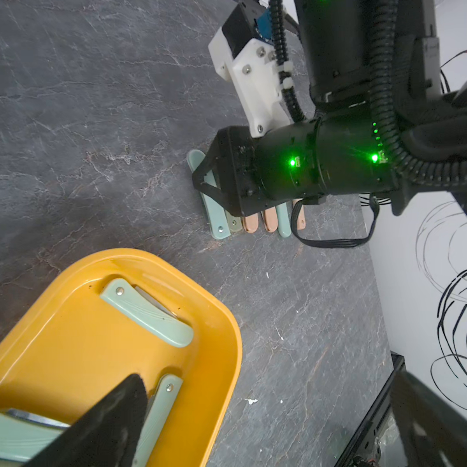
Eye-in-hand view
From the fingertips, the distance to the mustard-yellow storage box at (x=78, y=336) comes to 19.5cm.
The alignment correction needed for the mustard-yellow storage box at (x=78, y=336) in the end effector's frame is 15.3cm to the left and 7.6cm down.
